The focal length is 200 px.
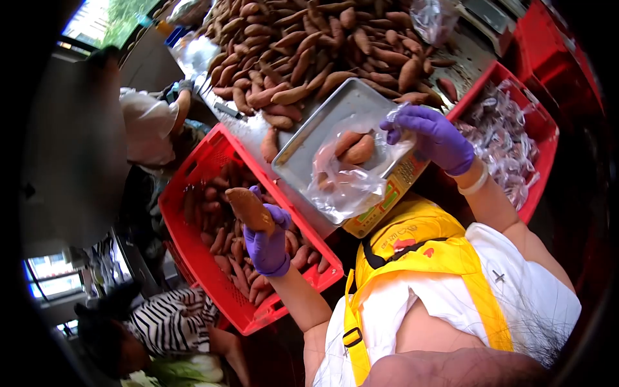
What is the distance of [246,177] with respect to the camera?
0.76 m

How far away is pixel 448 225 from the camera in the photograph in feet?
1.21

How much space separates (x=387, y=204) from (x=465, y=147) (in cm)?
33.4

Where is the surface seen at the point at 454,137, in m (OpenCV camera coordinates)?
(0.185, -0.078, 0.219)

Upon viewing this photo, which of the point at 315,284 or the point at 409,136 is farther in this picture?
the point at 315,284

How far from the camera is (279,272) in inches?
14.02

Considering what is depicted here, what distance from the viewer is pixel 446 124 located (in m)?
0.23

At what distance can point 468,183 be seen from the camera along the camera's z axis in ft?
0.87

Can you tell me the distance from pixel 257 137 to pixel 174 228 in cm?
48.8

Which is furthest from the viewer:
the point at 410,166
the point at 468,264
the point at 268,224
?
the point at 410,166

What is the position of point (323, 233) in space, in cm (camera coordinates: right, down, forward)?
(1.1, 12.4, 61.2)

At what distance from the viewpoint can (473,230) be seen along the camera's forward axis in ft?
0.80

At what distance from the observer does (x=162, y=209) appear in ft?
1.99

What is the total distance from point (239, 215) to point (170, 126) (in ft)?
1.85

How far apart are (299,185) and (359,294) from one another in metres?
0.34

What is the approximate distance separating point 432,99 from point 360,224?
46.7 centimetres

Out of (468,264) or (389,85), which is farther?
(389,85)

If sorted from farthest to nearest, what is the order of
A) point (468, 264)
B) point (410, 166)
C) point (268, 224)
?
point (410, 166), point (268, 224), point (468, 264)

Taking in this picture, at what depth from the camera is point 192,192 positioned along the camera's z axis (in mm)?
667

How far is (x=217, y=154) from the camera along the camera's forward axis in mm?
691

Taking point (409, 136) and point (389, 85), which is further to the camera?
point (389, 85)

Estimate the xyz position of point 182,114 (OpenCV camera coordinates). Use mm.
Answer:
(-520, -297, 569)

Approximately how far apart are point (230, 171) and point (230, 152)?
4.20 inches
